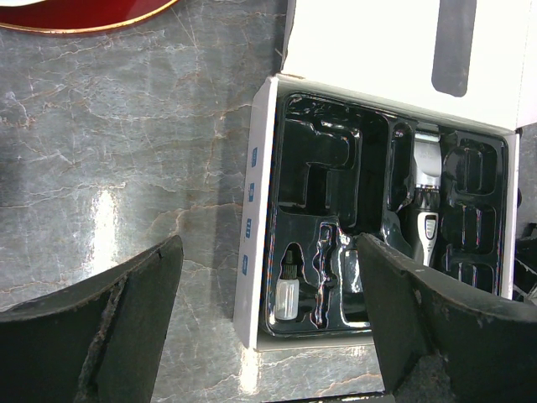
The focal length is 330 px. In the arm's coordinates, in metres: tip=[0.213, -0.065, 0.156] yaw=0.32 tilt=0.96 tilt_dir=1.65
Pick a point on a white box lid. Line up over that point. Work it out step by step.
White box lid: pixel (370, 48)
Where the gripper would land: (216, 230)
Offset right in the image ≈ 0.115 m
Offset up in the image ≈ 0.149 m
Image right, in the arm's axes = (cos(yaw), sin(yaw)) = (cos(0.32), sin(0.32)) = (0.949, 0.315)
Image up, in the arm's axes = (-sin(yaw), cos(yaw)) = (-0.315, 0.949)
Move = offset right · image right + offset up · image up = 0.115 · (0.949, 0.315) + 0.149 · (-0.315, 0.949) = (0.062, 0.178) m
Goal = tip + move = (0.213, -0.065) + (0.062, 0.178) = (0.275, 0.113) m
Length of the move = √(0.062² + 0.178²) = 0.188 m
Lined up before moving (within 0.02 m)? 0.188 ≥ 0.02, so no
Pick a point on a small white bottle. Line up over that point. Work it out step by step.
Small white bottle: pixel (288, 285)
Where the gripper would land: (216, 230)
Offset right in the image ≈ 0.047 m
Offset up in the image ≈ -0.042 m
Image right, in the arm's axes = (cos(yaw), sin(yaw)) = (cos(0.32), sin(0.32)) = (0.949, 0.315)
Image up, in the arm's axes = (-sin(yaw), cos(yaw)) = (-0.315, 0.949)
Move = offset right · image right + offset up · image up = 0.047 · (0.949, 0.315) + (-0.042) · (-0.315, 0.949) = (0.058, -0.025) m
Goal = tip + move = (0.213, -0.065) + (0.058, -0.025) = (0.271, -0.090) m
Length of the move = √(0.058² + (-0.025)²) = 0.063 m
Lined up before moving (within 0.02 m)? 0.063 ≥ 0.02, so no
